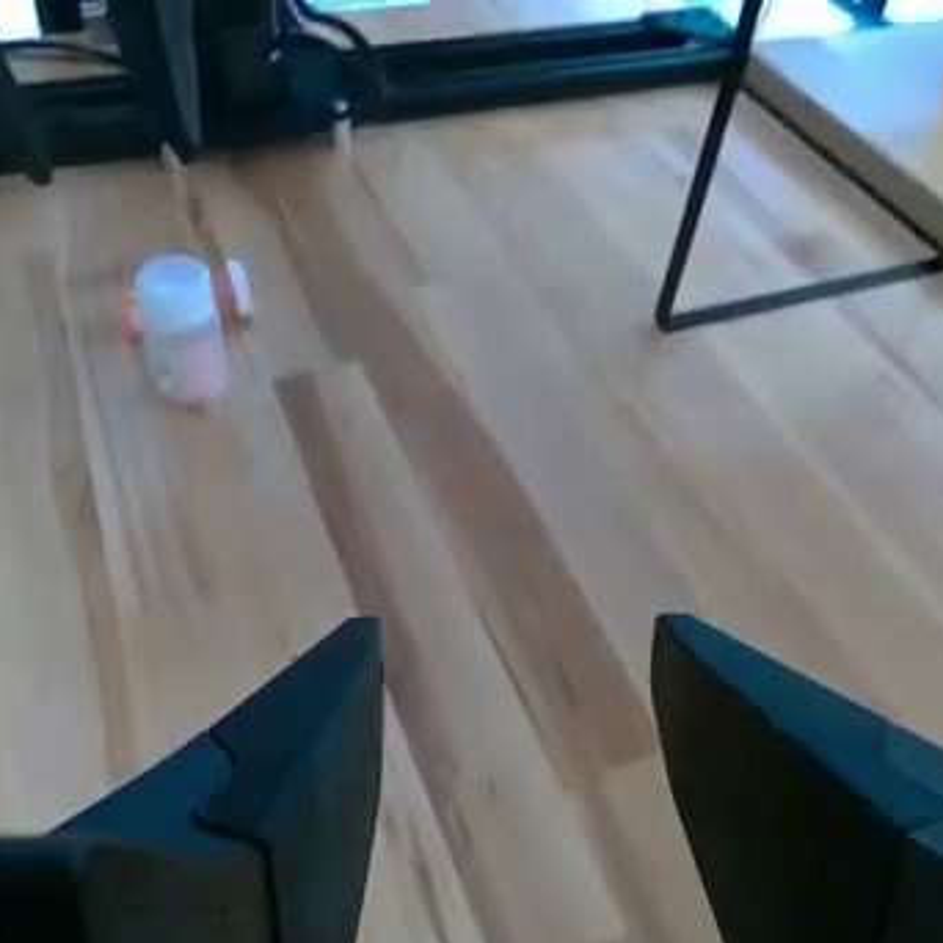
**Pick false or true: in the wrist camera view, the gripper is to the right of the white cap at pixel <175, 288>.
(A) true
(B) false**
A

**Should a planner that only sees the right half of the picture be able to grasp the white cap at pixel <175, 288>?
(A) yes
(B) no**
B

